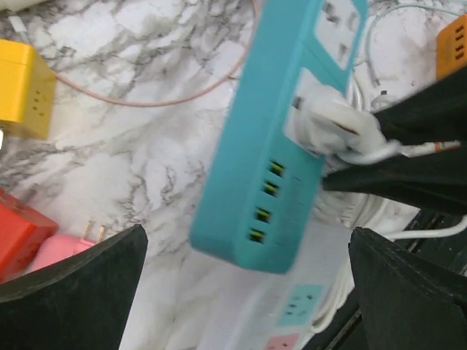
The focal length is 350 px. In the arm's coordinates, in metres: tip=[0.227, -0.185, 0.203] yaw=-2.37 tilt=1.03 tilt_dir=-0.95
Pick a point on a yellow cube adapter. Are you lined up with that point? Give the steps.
Yellow cube adapter: at (14, 79)
Spot straight below the gripper: (249, 236)
Offset right in the picture ≈ -0.145 m
Offset up in the picture ≈ 0.112 m
Picture right, in the arm's axes = (cos(yaw), sin(yaw)) = (cos(-2.37), sin(-2.37)) = (-0.717, -0.697)
Picture up, in the arm's axes = (-sin(yaw), cos(yaw)) = (0.697, -0.717)
Move = offset right · picture right + offset up · picture up = -0.145 · (-0.717, -0.697) + 0.112 · (0.697, -0.717) = (0.182, 0.021) m
Goal = tip + move = (0.227, -0.185) + (0.182, 0.021) = (0.409, -0.164) m
Distance to move = √(0.182² + 0.021²) = 0.183 m
Lined up (within 0.02 m)? 0.183 ≥ 0.02, so no
